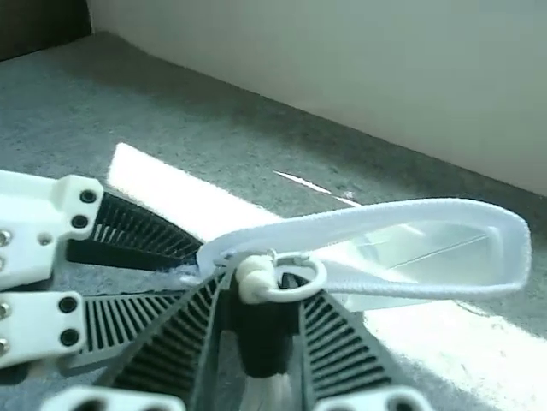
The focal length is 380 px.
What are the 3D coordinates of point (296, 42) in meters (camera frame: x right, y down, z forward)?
(0.018, -0.232, 0.548)

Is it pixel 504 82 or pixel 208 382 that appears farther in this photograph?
pixel 504 82

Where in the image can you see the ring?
(295, 276)

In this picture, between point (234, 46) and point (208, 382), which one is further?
point (234, 46)

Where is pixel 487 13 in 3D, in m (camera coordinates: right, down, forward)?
(0.220, -0.208, 0.416)

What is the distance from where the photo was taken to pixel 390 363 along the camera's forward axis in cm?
8.6

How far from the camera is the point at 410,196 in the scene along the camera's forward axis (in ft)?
1.528

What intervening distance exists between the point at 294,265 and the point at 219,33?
1.862 ft

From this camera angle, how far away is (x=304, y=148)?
1.718ft

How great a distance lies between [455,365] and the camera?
307 millimetres

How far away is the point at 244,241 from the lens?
141mm

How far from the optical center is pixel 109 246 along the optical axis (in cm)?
15.1

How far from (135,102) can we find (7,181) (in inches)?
18.69

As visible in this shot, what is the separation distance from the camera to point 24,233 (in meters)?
0.126

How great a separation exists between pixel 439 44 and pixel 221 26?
32.4cm

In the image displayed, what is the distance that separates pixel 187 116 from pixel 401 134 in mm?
305

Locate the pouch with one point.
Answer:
(410, 226)

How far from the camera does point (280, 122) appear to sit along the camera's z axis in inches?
22.33

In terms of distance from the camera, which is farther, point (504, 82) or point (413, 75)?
point (413, 75)

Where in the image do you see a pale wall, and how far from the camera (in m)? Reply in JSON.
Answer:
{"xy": [342, 69], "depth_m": 0.536}
